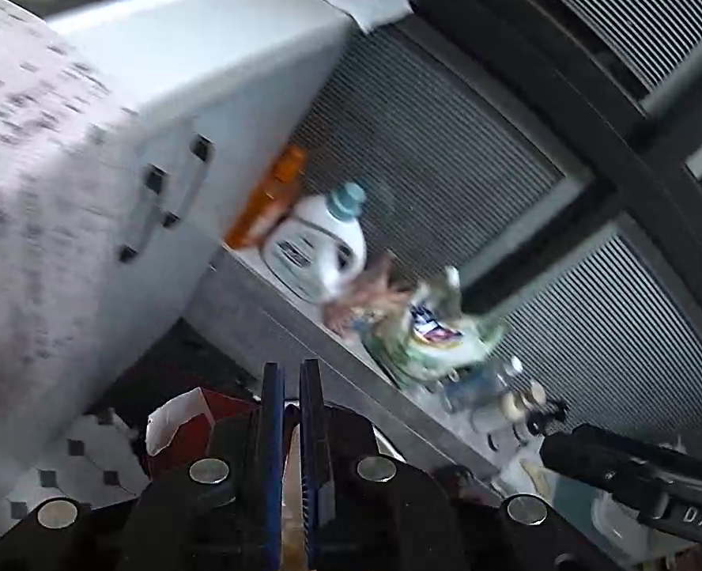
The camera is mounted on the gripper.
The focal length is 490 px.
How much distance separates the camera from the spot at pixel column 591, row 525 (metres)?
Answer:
approximately 0.883 metres
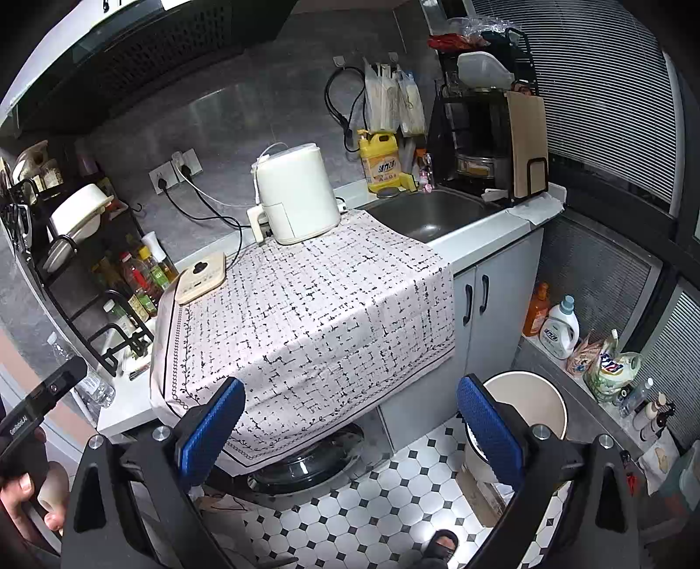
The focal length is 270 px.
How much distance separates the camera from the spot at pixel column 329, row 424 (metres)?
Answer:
approximately 0.585 metres
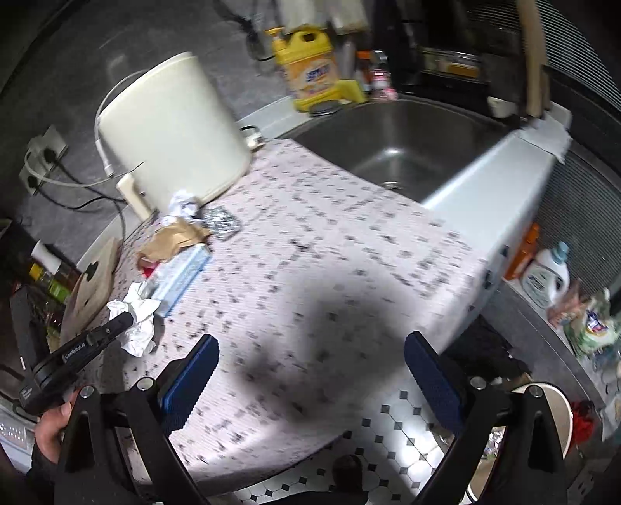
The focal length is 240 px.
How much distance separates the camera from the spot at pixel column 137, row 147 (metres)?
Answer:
approximately 0.247 metres
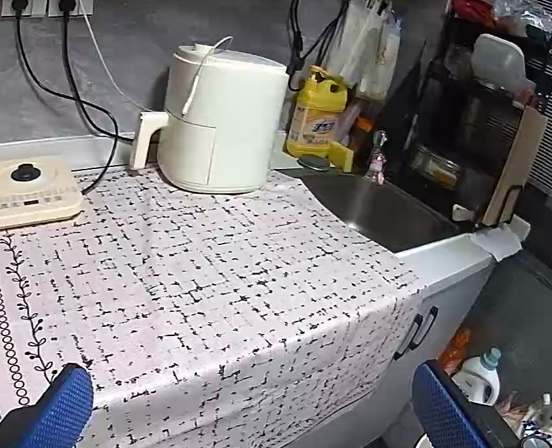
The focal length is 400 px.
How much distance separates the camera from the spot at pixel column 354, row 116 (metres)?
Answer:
approximately 1.123 metres
